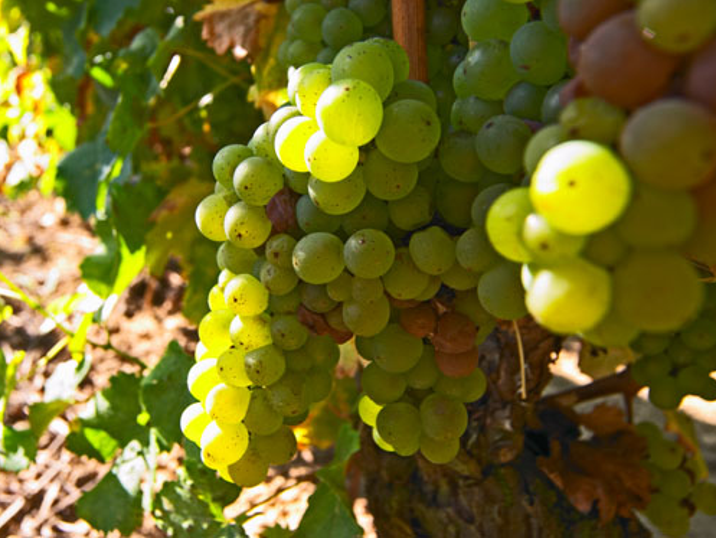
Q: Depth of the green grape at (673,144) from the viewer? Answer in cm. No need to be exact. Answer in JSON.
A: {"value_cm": 15}
